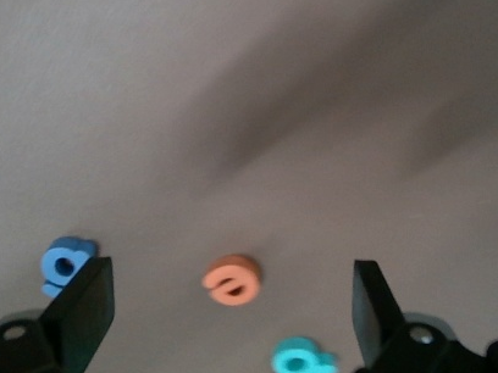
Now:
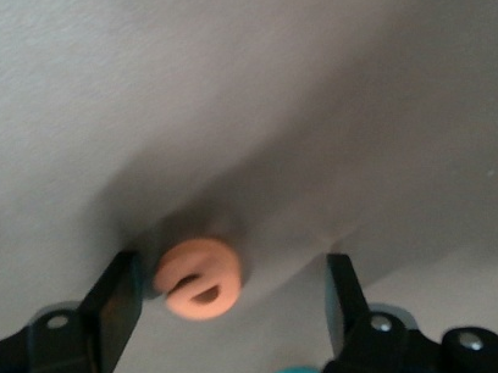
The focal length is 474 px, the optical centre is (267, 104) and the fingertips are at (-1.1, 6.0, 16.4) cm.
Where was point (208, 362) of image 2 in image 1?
[237, 332]
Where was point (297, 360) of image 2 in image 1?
[297, 332]
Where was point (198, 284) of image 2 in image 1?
[232, 284]
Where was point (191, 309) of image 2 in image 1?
[226, 299]
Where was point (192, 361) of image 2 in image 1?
[227, 331]
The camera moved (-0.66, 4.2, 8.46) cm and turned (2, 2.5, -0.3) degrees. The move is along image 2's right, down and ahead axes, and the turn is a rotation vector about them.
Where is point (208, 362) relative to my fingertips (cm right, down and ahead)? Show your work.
Match in image 1: (237, 332)
Lens distortion: small
Without the rotation = (237, 332) rotated by (-2, -2.5, 0.3) degrees = (214, 353)
Parallax in y = 353 - 362 = -9 px, too small to triangulate
Depth ≈ 16.6 cm
Right of the camera ≈ -2.1 cm
Down from the camera ≈ 9.2 cm
From the fingertips = (right, down, depth) - fingertips = (-2.1, 9.2, 16.6) - (-1.1, 6.0, 16.4) = (-1.0, 3.2, 0.2) cm
Is that point where the fingertips would close? no
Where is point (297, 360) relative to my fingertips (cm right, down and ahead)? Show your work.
Match in image 1: (297, 332)
Lens distortion: small
Without the rotation = (297, 332) rotated by (-2, -2.5, 0.3) degrees = (275, 352)
Parallax in x = 275 - 297 = -22 px
Pixels from centre = 275 - 267 = 8 px
Depth = (focal length × move right - pixels from centre × move ahead) / parallax = (474 × (-0.66) - 8 × 8.46) / (-22) = (-312.84 - 67.68) / (-22) = -380.52 / (-22) = 17.3 cm
Right of the camera = (x - centre x) × depth / focal length = (297 - 267) × 17.3 / 474 = 1.1 cm
Down from the camera = (y - centre y) × depth / focal length = (360 - 104) × 17.3 / 474 = 9.3 cm
From the fingertips = (right, down, depth) - fingertips = (1.1, 9.3, 17.3) - (-1.1, 6.0, 16.4) = (2.2, 3.3, 0.9) cm
Is that point where the fingertips would close? no
